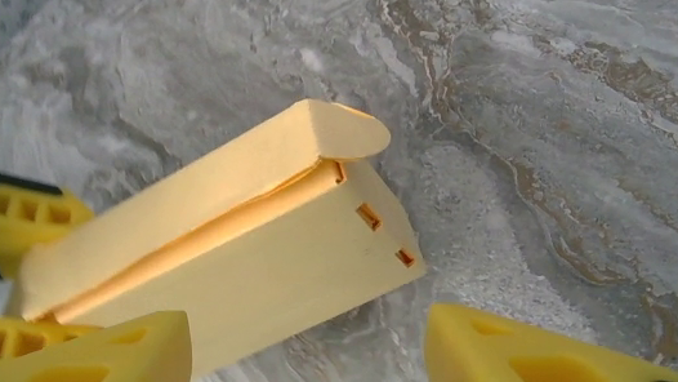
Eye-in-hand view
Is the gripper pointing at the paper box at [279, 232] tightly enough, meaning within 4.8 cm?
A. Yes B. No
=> A. Yes
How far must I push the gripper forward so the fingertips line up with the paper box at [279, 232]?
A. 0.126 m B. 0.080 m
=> B. 0.080 m
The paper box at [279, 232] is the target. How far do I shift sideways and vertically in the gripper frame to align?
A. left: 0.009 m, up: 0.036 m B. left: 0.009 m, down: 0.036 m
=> B. left: 0.009 m, down: 0.036 m
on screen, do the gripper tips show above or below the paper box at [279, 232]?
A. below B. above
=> A. below
